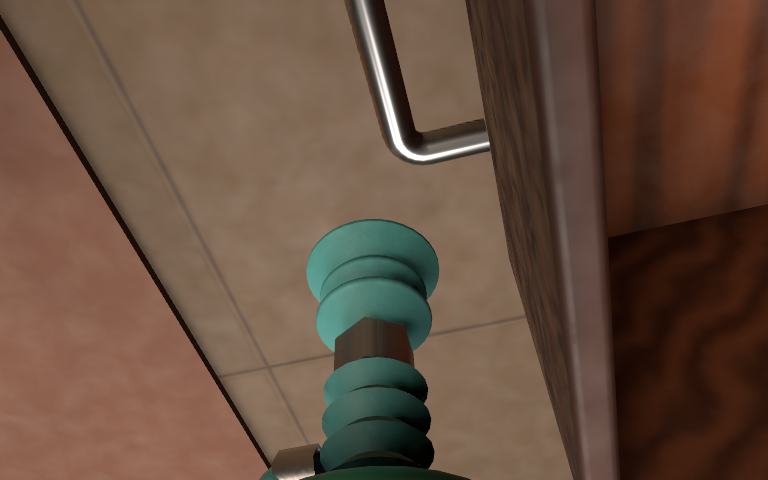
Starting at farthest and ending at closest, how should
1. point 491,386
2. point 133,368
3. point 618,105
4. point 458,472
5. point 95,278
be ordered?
point 458,472, point 491,386, point 133,368, point 95,278, point 618,105

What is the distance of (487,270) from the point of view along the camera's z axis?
78.2 cm

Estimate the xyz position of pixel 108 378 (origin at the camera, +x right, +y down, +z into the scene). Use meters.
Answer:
(-0.356, 0.179, 0.857)

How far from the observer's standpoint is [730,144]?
0.488 meters

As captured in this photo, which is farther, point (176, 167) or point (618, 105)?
point (176, 167)

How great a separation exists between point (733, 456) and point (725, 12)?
0.904ft

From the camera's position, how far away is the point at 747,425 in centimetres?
38.3

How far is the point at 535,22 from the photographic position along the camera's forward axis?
20.2cm

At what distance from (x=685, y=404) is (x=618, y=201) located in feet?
0.564

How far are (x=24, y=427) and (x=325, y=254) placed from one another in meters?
0.963

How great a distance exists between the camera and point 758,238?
0.495 meters

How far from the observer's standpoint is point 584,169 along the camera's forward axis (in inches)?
9.15

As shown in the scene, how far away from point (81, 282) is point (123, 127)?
0.210 m

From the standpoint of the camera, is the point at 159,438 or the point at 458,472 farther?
the point at 458,472

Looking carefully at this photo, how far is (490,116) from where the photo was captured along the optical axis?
0.425 metres

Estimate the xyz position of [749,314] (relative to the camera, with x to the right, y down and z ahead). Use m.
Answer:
(0.245, 0.050, 0.443)

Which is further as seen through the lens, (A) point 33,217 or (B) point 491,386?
(B) point 491,386

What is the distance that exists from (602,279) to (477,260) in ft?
1.670

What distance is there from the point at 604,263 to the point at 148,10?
490 millimetres

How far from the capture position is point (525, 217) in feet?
1.110

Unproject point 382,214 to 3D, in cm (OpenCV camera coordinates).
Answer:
(-0.2, -2.8, 72.9)

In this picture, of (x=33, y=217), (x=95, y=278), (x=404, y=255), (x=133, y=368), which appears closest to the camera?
(x=404, y=255)

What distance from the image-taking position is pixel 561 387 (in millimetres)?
343
